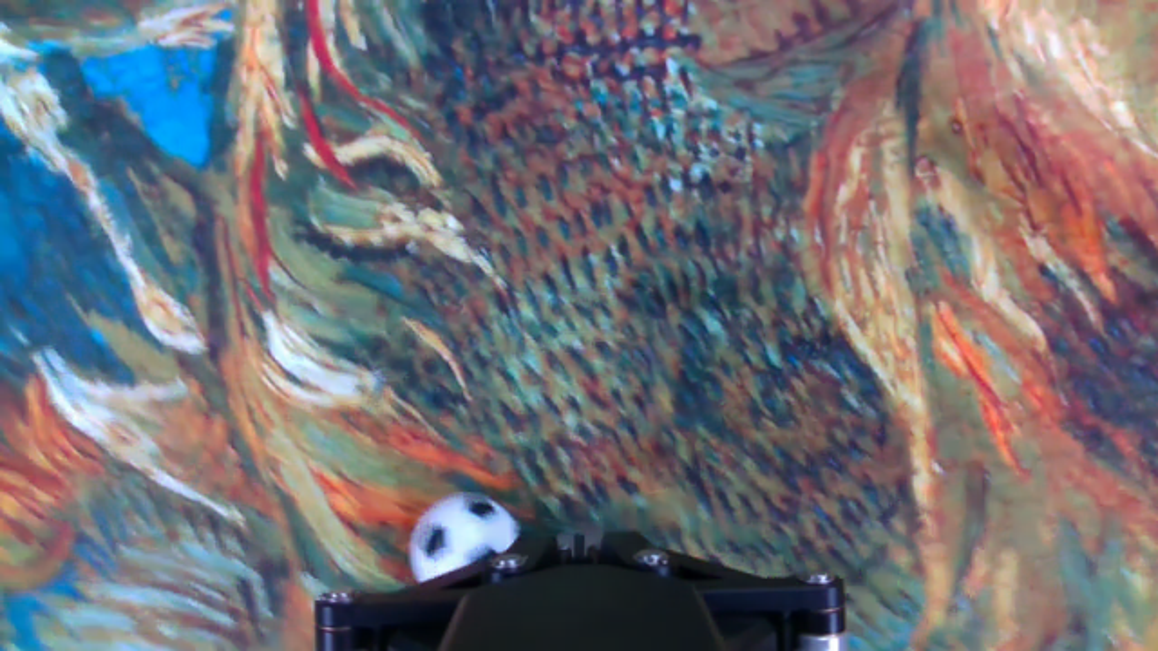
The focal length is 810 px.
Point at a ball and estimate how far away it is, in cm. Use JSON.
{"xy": [467, 530], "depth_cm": 25.5}
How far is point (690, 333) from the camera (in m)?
0.290
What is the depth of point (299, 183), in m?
0.284
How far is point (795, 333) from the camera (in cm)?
29.0
